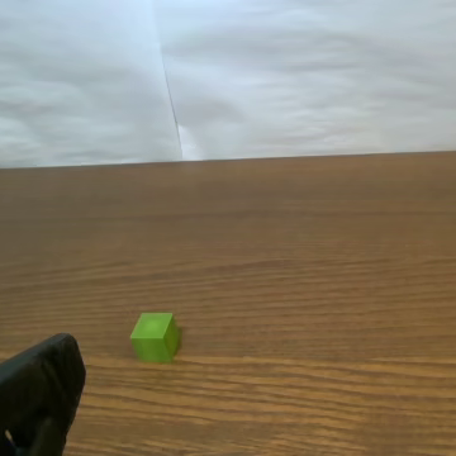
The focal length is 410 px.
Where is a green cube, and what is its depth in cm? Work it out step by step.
Pixel: (155, 335)
Edges: (131, 337), (179, 337)
Size in pixels = 179 − 131 = 48 px
Real size ≈ 3.6 cm
Distance from the camera = focal length × real size / size in pixels = 410 × 3.6 / 48 = 30.8 cm
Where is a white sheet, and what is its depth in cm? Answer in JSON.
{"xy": [23, 80], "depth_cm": 61.1}
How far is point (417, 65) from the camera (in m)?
0.550
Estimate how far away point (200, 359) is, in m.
0.318
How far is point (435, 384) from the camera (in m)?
0.284
